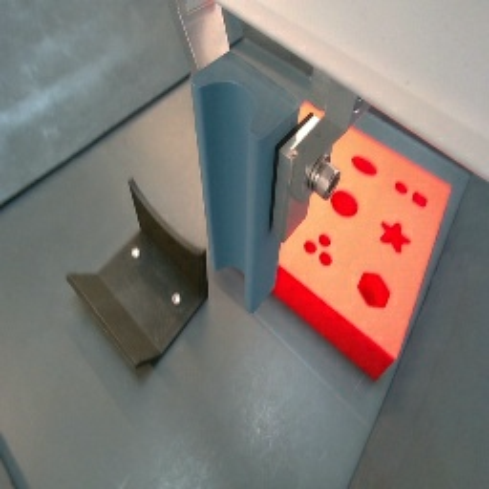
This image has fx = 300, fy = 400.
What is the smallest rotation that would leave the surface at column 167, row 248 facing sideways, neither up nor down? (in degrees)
approximately 1°
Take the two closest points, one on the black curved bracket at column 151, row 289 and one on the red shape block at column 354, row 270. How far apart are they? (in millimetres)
approximately 81 mm
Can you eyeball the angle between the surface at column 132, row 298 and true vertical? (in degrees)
approximately 89°
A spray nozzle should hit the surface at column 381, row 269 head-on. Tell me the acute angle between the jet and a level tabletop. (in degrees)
approximately 89°
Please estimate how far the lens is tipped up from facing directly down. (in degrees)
approximately 37°
